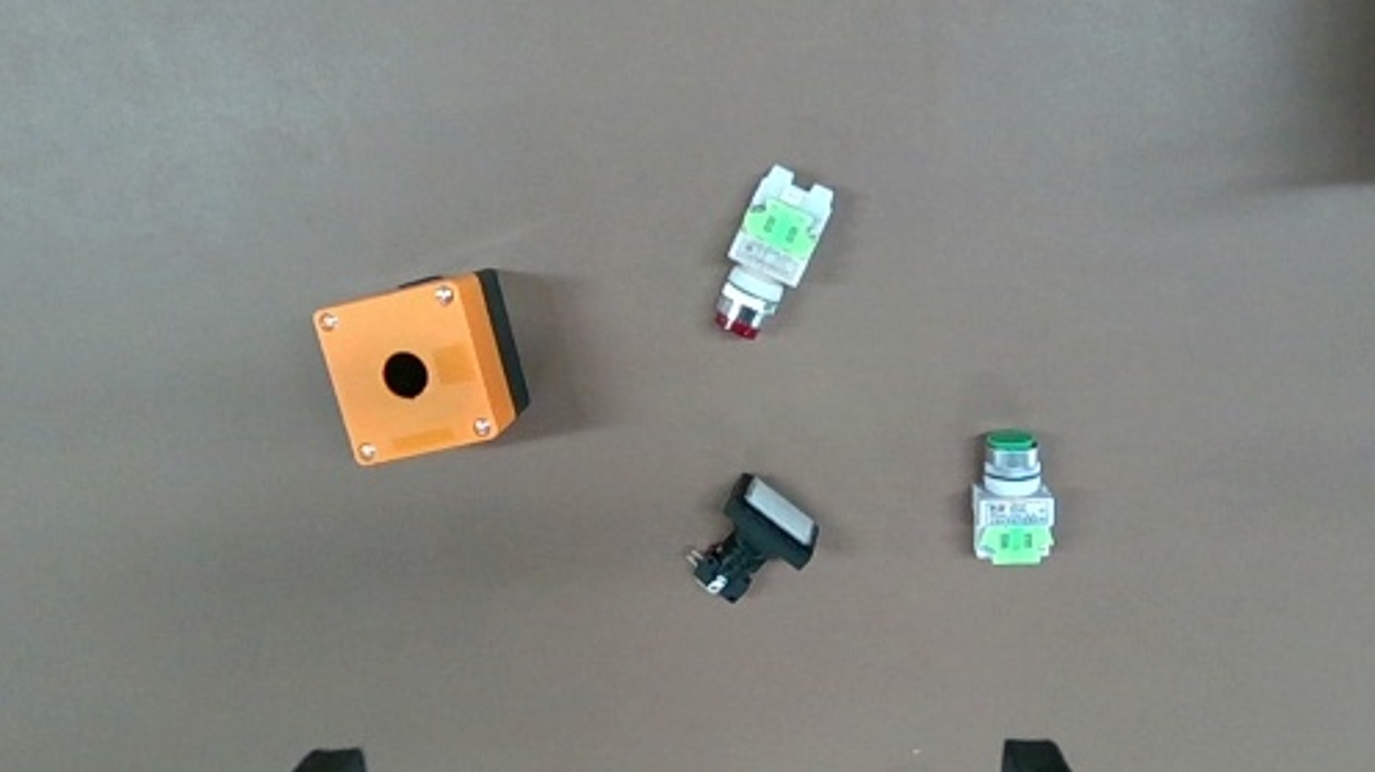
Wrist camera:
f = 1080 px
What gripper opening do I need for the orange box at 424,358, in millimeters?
85
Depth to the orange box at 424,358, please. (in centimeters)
49.6
